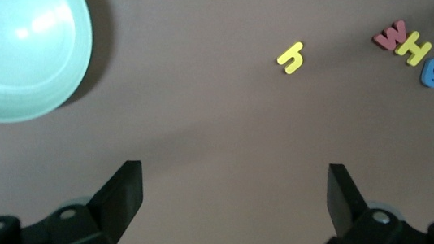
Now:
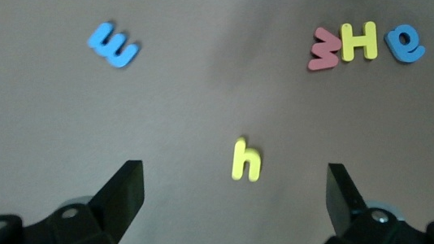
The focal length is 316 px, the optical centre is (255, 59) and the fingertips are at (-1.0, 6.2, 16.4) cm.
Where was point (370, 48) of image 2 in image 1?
[416, 58]
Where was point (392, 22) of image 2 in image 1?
out of view
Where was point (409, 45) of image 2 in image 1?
out of view
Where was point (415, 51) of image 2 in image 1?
out of view
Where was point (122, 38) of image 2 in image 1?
out of view
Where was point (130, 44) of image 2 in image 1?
out of view
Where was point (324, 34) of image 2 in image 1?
[401, 27]
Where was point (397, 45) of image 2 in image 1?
[429, 70]
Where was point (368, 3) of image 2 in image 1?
out of view
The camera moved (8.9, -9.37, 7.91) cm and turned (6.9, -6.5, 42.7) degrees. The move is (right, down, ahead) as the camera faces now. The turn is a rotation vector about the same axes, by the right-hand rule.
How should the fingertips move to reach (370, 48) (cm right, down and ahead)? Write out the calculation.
Match in image 1: (416, 58)
Lens distortion: small
Corrected for the turn = (416, 58) rotated by (-6.9, 6.5, -42.7) degrees = (425, -34)
Shift in y = -34 - 48 = -82 px
Pixels from centre = -34 - 59 = -93 px
Depth = (focal length * move down - pixels from centre * move ahead) / shift = (316 * (-9.37) - (-93) * 7.91) / (-82) = (-2960.92 - (-735.63)) / (-82) = -2225.29 / (-82) = 27.1 cm
Right of the camera = (x - centre x) * depth / focal length = (370 - 255) * 27.1 / 316 = 9.9 cm
Down from the camera = (y - centre y) * depth / focal length = (48 - 59) * 27.1 / 316 = -0.9 cm
From the fingertips = (right, down, depth) - fingertips = (9.9, -0.9, 27.1) - (-1.0, 6.2, 16.4) = (10.9, -7.1, 10.7) cm
Between the fingers? no
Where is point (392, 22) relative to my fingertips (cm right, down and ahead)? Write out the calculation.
Match in image 1: out of view, so can't triangulate
Depth by eye: about 27.5 cm
Right of the camera = (x - centre x) * depth / focal length = (392 - 255) * 27.5 / 316 = 11.9 cm
Down from the camera = (y - centre y) * depth / focal length = (22 - 59) * 27.5 / 316 = -3.2 cm
From the fingertips = (right, down, depth) - fingertips = (11.9, -3.2, 27.5) - (-1.0, 6.2, 16.4) = (12.9, -9.4, 11.1) cm
Between the fingers? no
